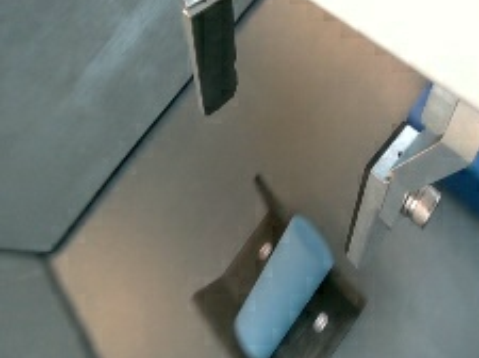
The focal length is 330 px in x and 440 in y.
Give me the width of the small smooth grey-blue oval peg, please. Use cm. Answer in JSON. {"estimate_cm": 4.4}
